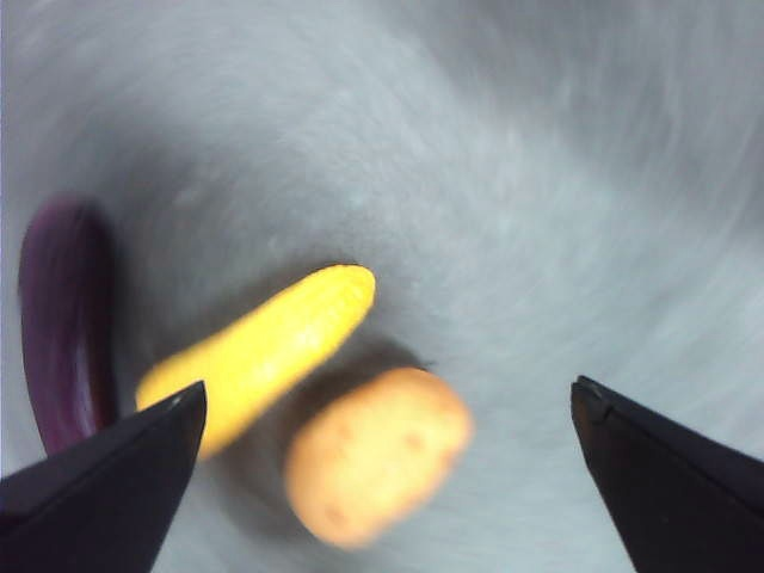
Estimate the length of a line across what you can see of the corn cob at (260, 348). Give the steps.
Real span: about 4.4 cm
Endpoints: (237, 320), (292, 386)
Span in pixels = sqrt((292 - 237)^2 + (386 - 320)^2) = 86 px
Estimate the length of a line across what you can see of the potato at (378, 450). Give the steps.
Real span: about 9.4 cm
Endpoints: (294, 513), (456, 394)
Span in pixels = sqrt((456 - 294)^2 + (513 - 394)^2) = 201 px
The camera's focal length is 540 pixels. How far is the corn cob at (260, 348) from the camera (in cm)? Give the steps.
Depth = focal length * real span / span in pixels = 540 * 4.4 / 86 = 27.6 cm
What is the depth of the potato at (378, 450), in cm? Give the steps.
Depth = focal length * real span / span in pixels = 540 * 9.4 / 201 = 25.3 cm
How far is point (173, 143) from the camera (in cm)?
32.6
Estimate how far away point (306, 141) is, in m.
0.332
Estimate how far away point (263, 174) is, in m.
0.325
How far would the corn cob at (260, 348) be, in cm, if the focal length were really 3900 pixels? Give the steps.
Depth = focal length * real span / span in pixels = 3900 * 4.4 / 86 = 199.5 cm
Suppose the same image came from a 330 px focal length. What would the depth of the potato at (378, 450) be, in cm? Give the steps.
Depth = focal length * real span / span in pixels = 330 * 9.4 / 201 = 15.4 cm
